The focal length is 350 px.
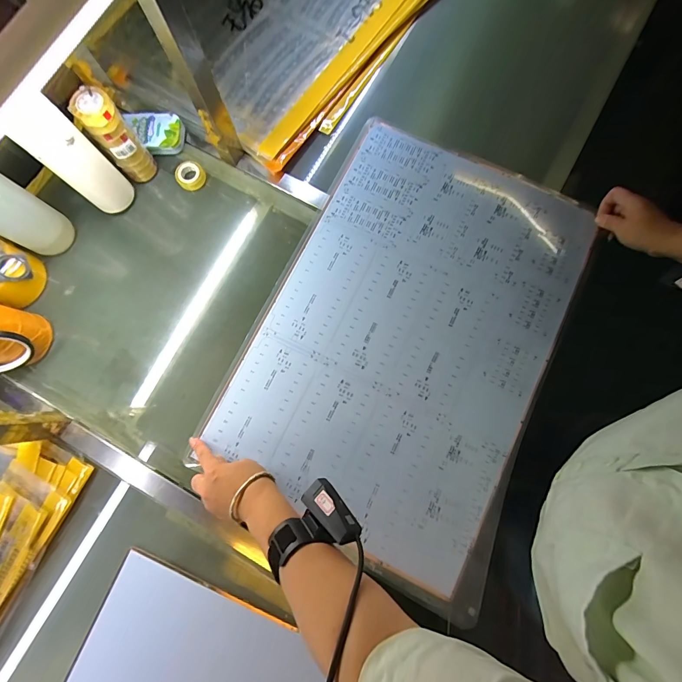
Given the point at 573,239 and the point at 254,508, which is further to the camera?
the point at 573,239

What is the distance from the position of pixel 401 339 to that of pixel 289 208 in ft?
0.92

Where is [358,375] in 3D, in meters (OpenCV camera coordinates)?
(0.026, 0.052, 0.520)

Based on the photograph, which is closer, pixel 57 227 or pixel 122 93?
pixel 57 227

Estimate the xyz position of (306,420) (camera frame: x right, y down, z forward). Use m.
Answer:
(-0.050, 0.117, 0.512)

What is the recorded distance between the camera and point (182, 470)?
50.6cm

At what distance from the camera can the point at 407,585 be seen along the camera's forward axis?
0.41m

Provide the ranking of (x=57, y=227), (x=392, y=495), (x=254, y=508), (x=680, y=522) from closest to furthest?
(x=680, y=522) → (x=254, y=508) → (x=392, y=495) → (x=57, y=227)

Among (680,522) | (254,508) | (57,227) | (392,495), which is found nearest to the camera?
(680,522)

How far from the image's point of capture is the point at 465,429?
1.660 ft

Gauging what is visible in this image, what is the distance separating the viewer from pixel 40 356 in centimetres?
53.2

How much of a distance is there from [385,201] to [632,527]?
0.51 m

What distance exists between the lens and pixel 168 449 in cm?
51.3

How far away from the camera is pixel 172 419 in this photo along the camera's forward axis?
0.52 metres

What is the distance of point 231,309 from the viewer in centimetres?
55.7

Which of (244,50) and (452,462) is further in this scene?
(244,50)

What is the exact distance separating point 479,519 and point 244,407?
35.7cm

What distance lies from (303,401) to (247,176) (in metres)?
0.38

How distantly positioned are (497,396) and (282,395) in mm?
320

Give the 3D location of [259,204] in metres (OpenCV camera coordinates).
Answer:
(-0.134, -0.224, 0.567)

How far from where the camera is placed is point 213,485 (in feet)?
1.39

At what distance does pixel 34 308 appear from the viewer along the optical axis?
56.3 centimetres

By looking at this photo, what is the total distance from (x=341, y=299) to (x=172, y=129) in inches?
15.32
